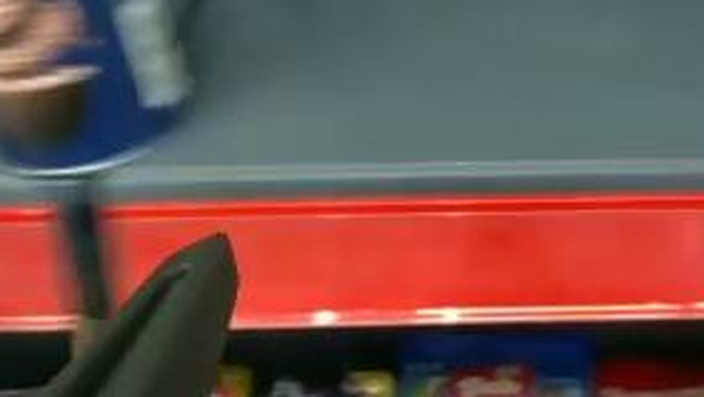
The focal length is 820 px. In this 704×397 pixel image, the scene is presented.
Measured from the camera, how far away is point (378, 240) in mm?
252

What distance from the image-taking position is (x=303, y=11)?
36.7 centimetres

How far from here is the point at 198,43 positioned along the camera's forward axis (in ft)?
1.153

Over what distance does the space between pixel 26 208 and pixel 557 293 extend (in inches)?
6.60

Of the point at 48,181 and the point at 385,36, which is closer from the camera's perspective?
the point at 48,181

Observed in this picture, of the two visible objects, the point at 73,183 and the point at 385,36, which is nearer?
the point at 73,183

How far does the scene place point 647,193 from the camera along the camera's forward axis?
24.0 cm

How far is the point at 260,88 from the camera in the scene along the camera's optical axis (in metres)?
0.314

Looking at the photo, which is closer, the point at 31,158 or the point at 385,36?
the point at 31,158

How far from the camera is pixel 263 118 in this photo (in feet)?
0.966

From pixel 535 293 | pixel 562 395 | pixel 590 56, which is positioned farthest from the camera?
pixel 562 395

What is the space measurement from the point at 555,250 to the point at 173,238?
0.385 feet

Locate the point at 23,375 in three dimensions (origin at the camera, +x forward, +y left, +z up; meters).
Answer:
(0.789, 0.294, -0.164)

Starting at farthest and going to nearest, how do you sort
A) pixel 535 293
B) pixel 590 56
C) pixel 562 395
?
pixel 562 395 > pixel 590 56 > pixel 535 293

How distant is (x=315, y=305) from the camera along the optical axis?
26.0 centimetres

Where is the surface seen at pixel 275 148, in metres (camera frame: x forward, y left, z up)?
(0.277, 0.023, 0.015)

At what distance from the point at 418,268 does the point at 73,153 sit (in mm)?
114

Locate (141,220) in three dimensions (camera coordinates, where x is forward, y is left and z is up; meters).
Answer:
(0.265, 0.063, -0.008)

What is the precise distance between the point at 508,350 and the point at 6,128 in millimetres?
496

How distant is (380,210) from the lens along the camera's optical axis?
251 millimetres

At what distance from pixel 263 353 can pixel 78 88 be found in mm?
515

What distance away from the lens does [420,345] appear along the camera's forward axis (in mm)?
703

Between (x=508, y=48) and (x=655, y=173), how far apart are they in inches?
3.94
